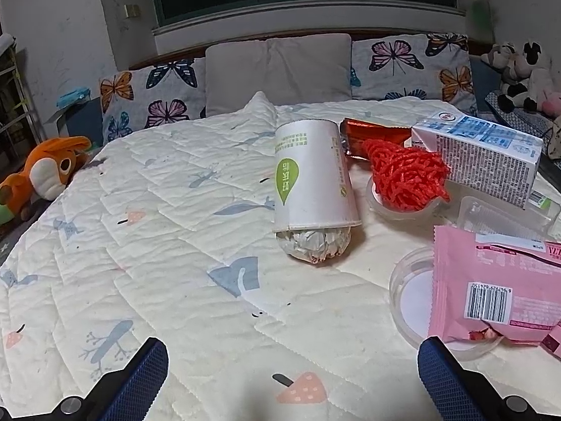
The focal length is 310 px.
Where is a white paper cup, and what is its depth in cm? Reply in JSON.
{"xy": [313, 179], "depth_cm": 21.8}
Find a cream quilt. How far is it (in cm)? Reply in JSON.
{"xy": [200, 293], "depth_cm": 24.1}
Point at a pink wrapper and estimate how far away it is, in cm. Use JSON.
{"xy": [508, 288], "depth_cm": 15.5}
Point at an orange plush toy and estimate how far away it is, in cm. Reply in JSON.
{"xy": [29, 182], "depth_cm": 39.8}
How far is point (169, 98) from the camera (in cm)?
107.6
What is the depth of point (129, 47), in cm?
128.6
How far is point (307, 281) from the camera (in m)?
0.237
